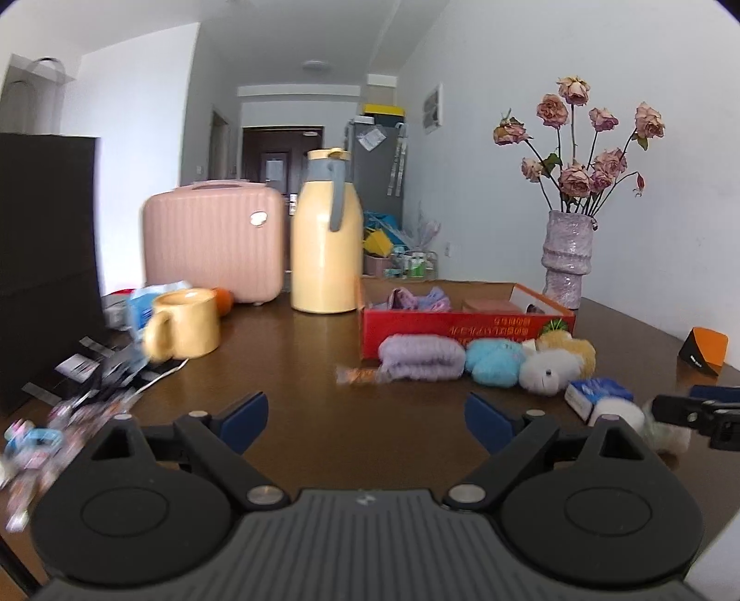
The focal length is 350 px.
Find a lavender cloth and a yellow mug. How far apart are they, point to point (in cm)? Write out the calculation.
Lavender cloth: at (407, 355), depth ~ 40.1 cm
Yellow mug: at (183, 328), depth ~ 40.7 cm
Difference in the image plane ~ 28.8 cm
Depth difference = 40.7 - 40.1 = 0.6 cm
Distance = sqrt(difference in the image plane**2 + depth difference**2) = sqrt(28.8**2 + 0.6**2) = 28.8 cm
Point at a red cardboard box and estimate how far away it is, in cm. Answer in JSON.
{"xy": [379, 324], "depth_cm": 44.0}
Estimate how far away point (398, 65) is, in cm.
299.5
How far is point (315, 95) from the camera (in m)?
4.01
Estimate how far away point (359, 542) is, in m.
0.05
